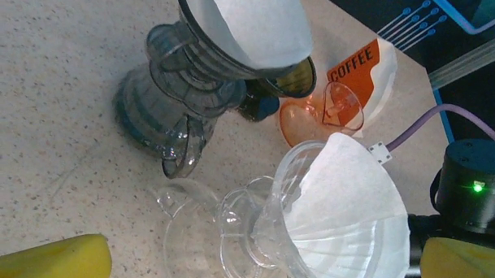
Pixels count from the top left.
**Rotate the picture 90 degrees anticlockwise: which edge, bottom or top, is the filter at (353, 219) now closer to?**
Top.

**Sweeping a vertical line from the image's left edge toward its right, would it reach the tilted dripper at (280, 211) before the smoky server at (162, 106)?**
No.

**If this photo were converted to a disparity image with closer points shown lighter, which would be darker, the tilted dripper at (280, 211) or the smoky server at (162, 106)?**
The smoky server.

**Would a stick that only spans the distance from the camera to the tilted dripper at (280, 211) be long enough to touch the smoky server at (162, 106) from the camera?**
No.

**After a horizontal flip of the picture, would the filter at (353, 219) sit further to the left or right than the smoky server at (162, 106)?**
Left.

